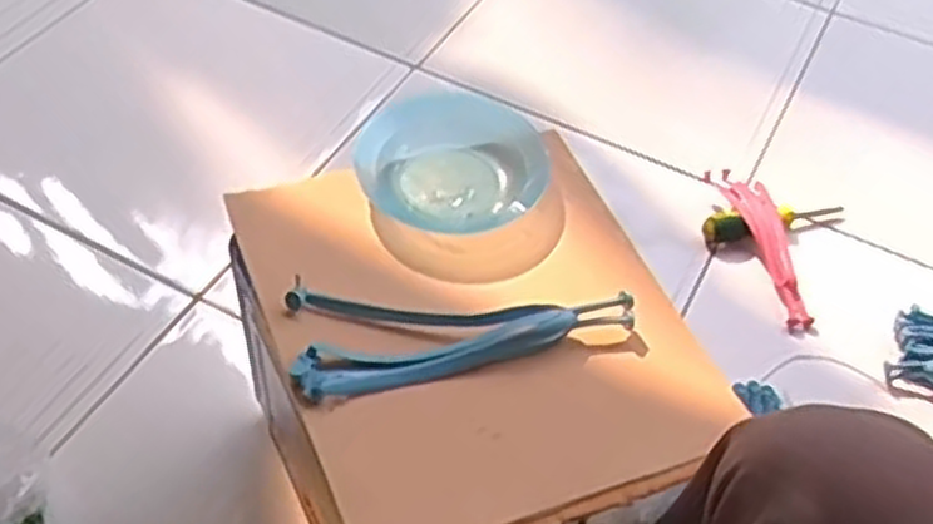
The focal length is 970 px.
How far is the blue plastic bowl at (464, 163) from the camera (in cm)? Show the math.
Edge pixels: (352, 164), (551, 164)
Physical span ~ 13.4 cm
Apparent span = 551 - 352 = 199 px
Depth = focal length * physical span / apparent span = 970 * 13.4 / 199 = 65.3 cm
